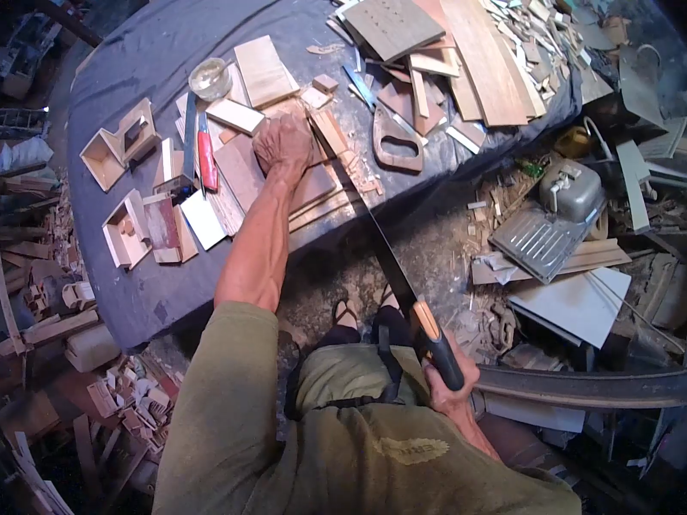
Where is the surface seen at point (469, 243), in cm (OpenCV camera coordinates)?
(68.1, -7.4, 131.4)

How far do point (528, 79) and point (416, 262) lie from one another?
985 millimetres

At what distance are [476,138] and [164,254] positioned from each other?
0.72 meters

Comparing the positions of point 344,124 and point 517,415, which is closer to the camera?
point 344,124

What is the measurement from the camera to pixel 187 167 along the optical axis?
1.422ft

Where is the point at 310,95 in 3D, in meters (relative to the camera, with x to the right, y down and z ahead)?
(-0.067, -0.340, 0.476)

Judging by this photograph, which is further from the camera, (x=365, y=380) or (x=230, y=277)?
(x=365, y=380)

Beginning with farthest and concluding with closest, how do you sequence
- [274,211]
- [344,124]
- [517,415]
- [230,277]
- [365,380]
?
[517,415] → [344,124] → [365,380] → [274,211] → [230,277]

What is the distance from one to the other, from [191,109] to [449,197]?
122.9 cm

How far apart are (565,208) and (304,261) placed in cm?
139.3

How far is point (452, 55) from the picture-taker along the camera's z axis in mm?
429

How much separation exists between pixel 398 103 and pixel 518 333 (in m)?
1.47

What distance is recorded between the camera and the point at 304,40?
48.3 cm

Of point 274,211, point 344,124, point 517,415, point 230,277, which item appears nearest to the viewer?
point 230,277

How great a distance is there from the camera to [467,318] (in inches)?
51.84

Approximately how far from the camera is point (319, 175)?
0.44 m

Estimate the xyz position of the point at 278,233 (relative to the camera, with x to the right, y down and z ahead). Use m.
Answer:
(-0.078, -0.029, 0.312)

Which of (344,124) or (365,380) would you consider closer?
(365,380)

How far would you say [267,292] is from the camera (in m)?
0.27

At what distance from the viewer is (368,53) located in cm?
48.7

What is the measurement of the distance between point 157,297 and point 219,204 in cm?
27.2

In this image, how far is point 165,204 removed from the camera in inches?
16.46

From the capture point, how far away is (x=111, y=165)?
443 millimetres
